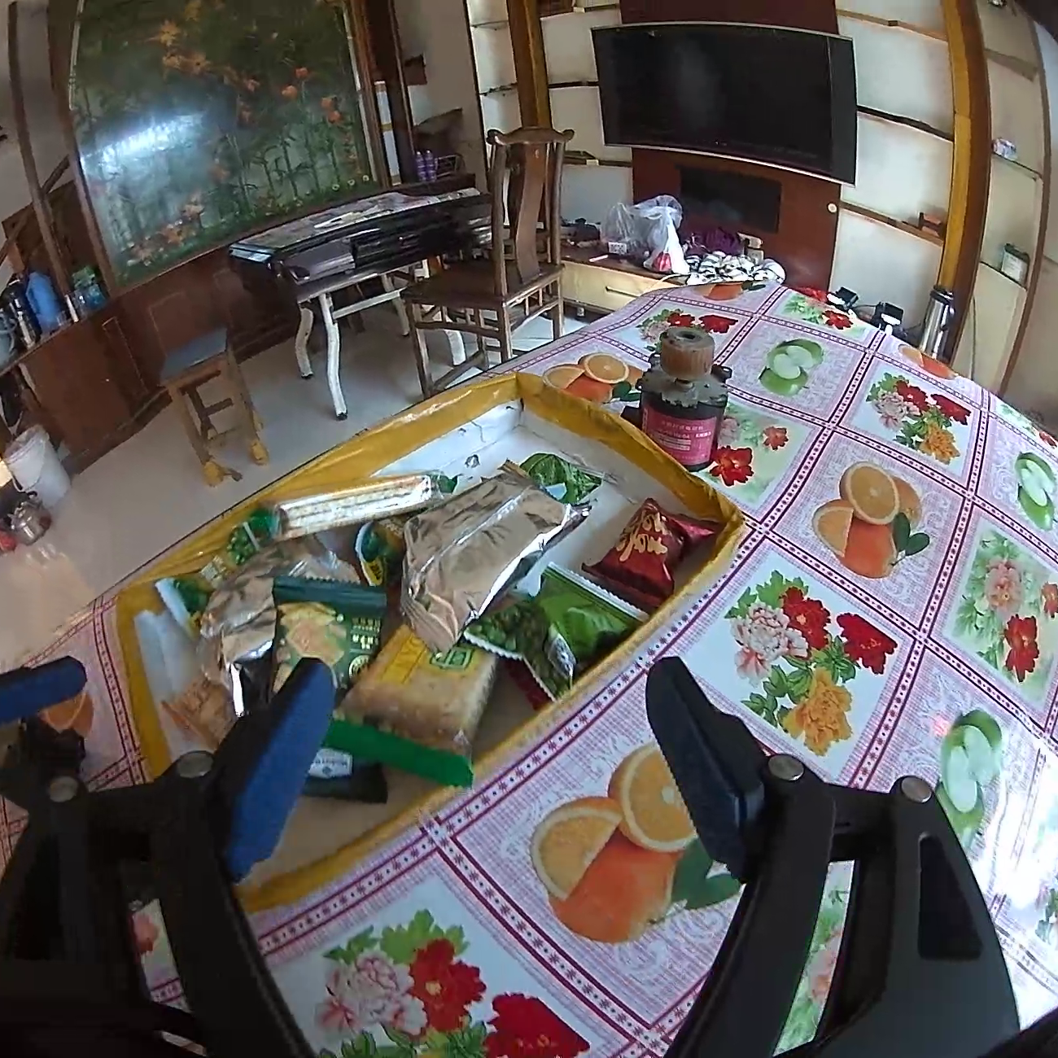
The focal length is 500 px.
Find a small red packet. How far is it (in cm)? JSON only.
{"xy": [639, 567], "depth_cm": 23.0}
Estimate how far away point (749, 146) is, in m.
1.397
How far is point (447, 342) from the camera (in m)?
2.073
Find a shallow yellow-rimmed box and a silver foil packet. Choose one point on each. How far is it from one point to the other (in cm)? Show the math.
Shallow yellow-rimmed box: pixel (467, 431), depth ≈ 32.4 cm
Silver foil packet: pixel (476, 541), depth ≈ 22.3 cm
Gap in the image plane ≈ 7.1 cm
Depth gap = 32.4 - 22.3 = 10.1 cm
Total distance = sqrt(gap in the image plane^2 + depth gap^2) = sqrt(7.1^2 + 10.1^2) = 12.3 cm
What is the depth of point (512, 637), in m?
0.192
